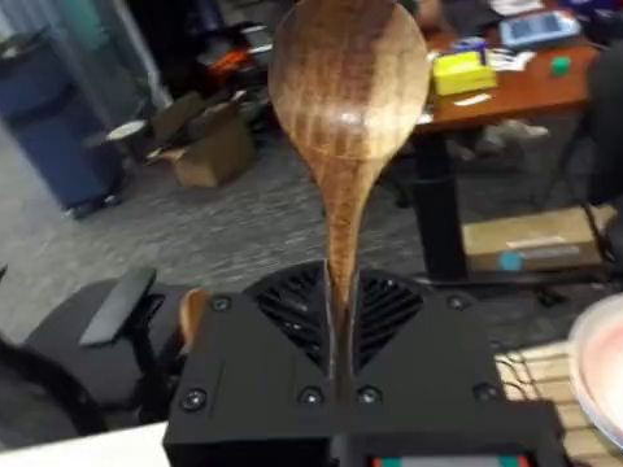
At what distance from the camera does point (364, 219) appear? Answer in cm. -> about 242 cm
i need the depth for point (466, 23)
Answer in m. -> about 1.93 m
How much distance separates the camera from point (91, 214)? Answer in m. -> about 3.33 m
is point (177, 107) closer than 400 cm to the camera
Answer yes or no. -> yes
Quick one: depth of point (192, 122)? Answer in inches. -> about 115 in
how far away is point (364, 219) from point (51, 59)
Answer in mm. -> about 2427 mm
